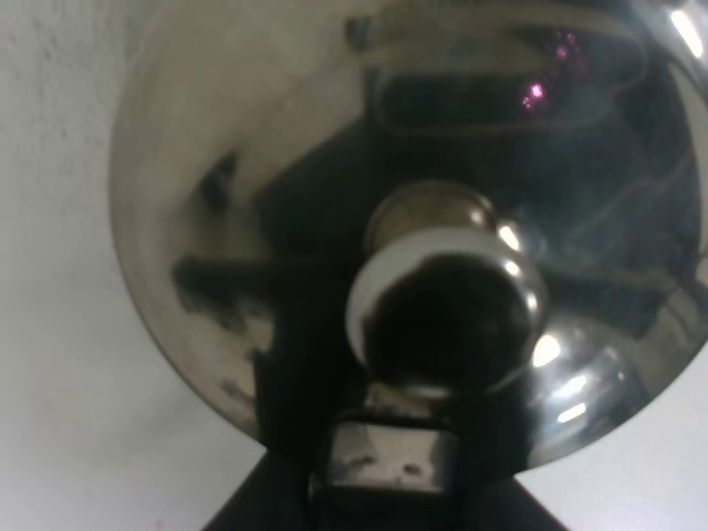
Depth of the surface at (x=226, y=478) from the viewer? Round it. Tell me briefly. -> The camera is 20 centimeters from the surface at (x=226, y=478).
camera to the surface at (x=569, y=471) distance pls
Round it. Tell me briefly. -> Depth: 20 centimeters.
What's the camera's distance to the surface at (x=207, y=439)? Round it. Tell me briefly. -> The surface at (x=207, y=439) sits about 20 centimeters away.
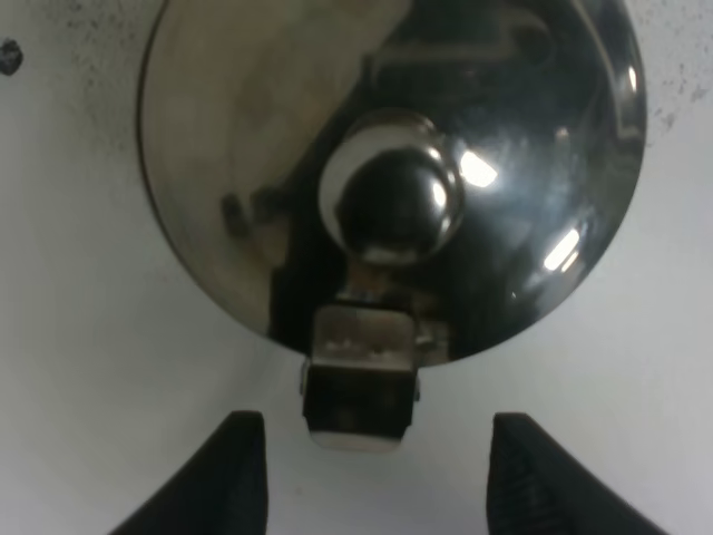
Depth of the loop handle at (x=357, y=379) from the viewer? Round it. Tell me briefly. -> The camera is 11 centimeters from the loop handle at (x=357, y=379).
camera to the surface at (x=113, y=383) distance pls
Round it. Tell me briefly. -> Depth: 21 centimeters.
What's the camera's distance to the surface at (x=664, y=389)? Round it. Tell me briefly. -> The surface at (x=664, y=389) sits about 21 centimeters away.
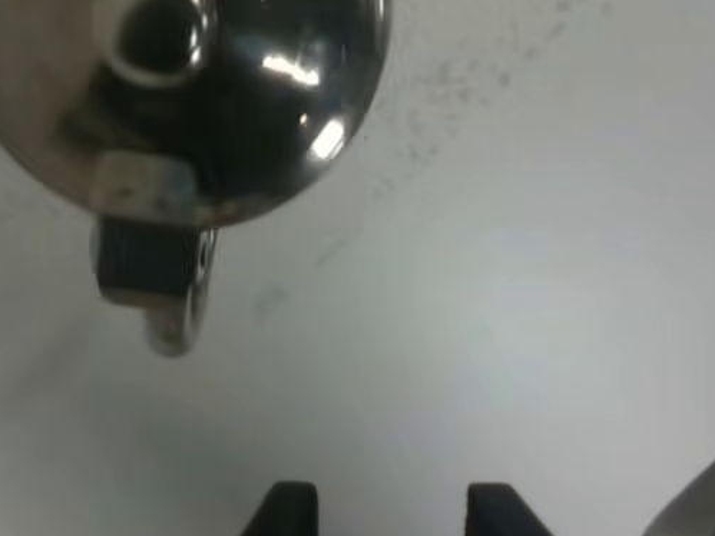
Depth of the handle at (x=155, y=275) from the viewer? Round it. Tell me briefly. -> The camera is 17 centimeters from the handle at (x=155, y=275).
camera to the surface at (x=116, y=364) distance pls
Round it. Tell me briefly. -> Depth: 25 centimeters.
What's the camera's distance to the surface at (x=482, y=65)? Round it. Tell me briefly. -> The surface at (x=482, y=65) sits about 24 centimeters away.
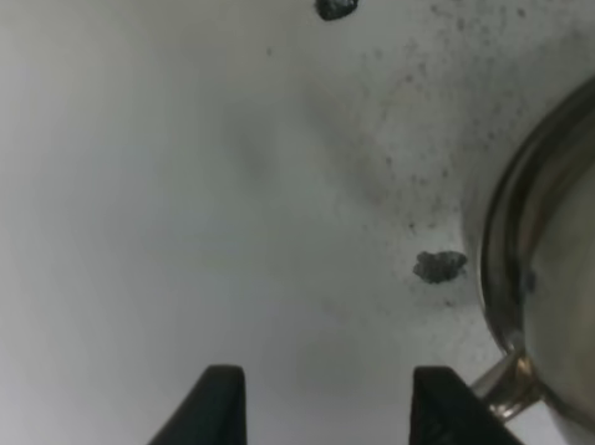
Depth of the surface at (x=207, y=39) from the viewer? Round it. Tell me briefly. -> The camera is 16 centimeters from the surface at (x=207, y=39).
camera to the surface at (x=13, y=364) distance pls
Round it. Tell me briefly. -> Depth: 19 centimeters.
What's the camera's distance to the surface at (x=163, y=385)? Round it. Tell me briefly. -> The surface at (x=163, y=385) sits about 19 centimeters away.
